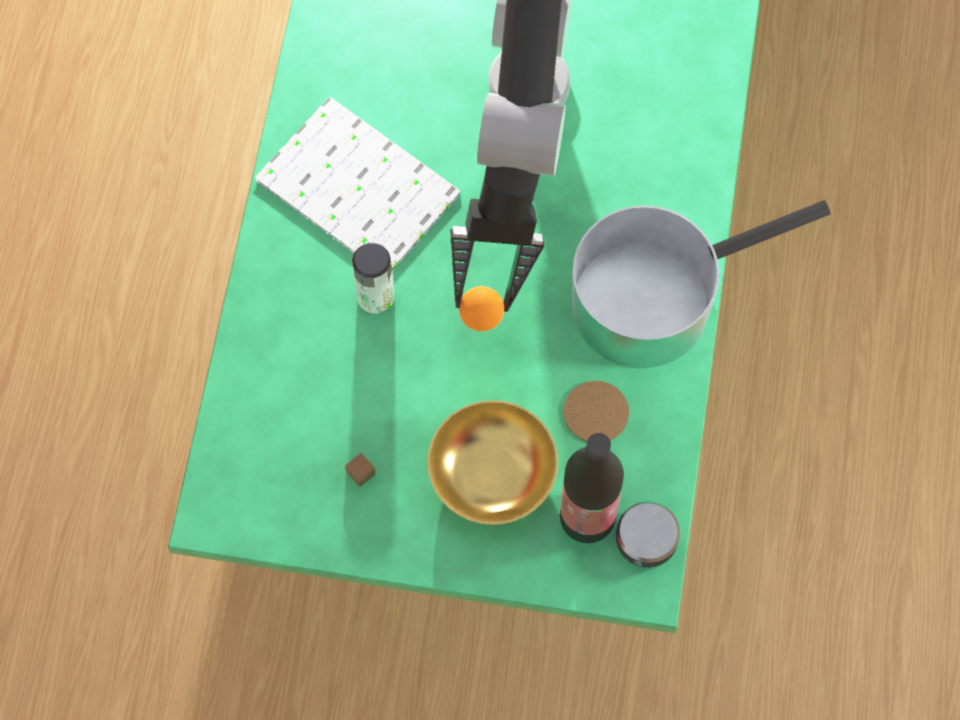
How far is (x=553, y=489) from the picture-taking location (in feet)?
9.31

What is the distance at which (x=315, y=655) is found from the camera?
11.237ft

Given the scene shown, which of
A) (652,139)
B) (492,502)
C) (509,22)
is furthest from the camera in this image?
(652,139)

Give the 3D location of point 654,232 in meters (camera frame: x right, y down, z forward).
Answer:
(0.247, -0.180, 2.931)

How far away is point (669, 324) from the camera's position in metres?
2.92

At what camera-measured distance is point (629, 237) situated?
2949 mm

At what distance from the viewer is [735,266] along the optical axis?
3.68 meters

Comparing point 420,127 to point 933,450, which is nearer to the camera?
point 420,127

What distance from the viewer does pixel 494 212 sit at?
265.8cm

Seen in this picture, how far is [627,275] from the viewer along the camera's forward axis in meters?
2.95

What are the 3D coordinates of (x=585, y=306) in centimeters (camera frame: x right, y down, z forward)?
(14.3, -7.3, 281.1)

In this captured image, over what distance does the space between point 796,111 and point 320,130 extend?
1.12 meters

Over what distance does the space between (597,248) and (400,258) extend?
0.28 m

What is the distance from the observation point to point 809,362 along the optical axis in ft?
11.85

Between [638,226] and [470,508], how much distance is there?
0.47 metres

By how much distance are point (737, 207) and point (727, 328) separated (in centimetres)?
23.6

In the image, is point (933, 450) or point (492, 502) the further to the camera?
point (933, 450)
